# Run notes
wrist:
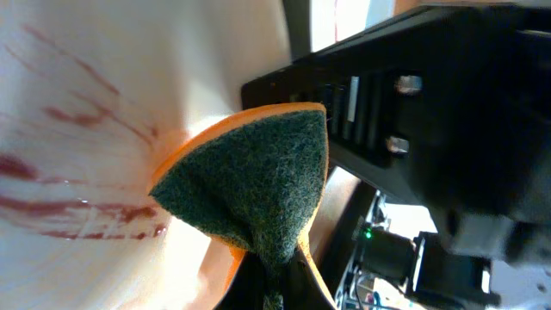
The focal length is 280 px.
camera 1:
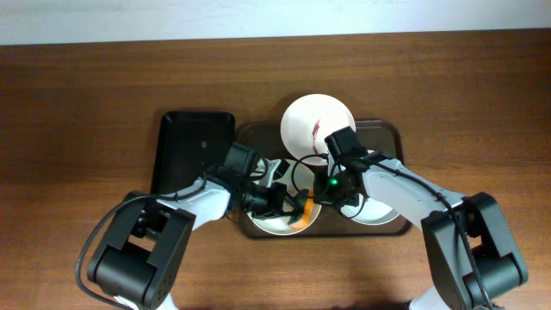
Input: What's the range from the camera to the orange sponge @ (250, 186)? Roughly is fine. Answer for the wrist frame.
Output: 82 mm.
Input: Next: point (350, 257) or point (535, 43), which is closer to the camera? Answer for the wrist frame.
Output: Point (535, 43).
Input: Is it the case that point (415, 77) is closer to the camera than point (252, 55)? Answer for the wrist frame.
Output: Yes.
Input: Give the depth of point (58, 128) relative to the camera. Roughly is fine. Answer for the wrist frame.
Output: 66 mm.
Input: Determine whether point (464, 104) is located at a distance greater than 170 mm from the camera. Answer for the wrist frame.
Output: No.
